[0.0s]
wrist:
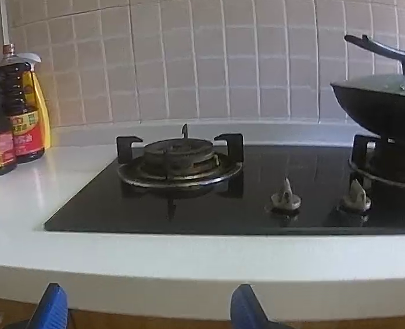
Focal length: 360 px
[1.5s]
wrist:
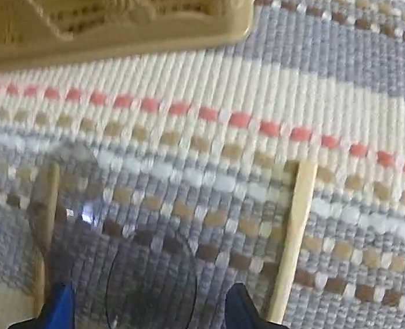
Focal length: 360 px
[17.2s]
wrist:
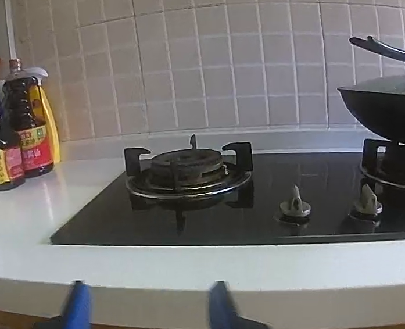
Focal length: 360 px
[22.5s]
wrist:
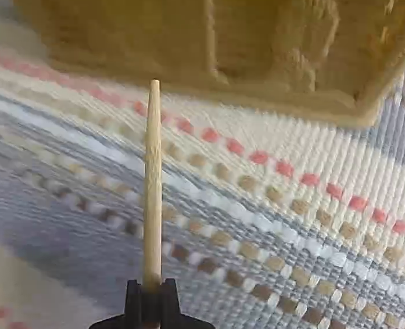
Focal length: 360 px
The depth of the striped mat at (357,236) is 0.150 m.
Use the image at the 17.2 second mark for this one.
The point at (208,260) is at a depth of 0.361 m.
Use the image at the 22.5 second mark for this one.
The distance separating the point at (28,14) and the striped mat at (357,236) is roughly 0.186 m.
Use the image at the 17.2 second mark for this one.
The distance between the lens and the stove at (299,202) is 0.428 m.
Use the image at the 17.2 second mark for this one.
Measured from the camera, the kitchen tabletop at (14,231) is 0.466 m away.
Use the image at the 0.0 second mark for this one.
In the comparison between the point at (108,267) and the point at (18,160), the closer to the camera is the point at (108,267).
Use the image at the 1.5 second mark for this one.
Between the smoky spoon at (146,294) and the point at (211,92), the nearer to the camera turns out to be the smoky spoon at (146,294).
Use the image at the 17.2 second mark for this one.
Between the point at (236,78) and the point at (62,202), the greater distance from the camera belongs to the point at (236,78).
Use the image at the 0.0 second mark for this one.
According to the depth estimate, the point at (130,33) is 0.832 m from the camera.
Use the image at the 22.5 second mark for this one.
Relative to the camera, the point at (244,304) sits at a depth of 0.142 m.
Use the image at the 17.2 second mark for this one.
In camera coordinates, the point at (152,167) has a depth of 0.604 m.
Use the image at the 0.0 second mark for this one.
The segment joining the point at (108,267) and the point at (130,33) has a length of 0.659 m.
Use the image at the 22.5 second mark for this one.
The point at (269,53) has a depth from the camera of 0.138 m.
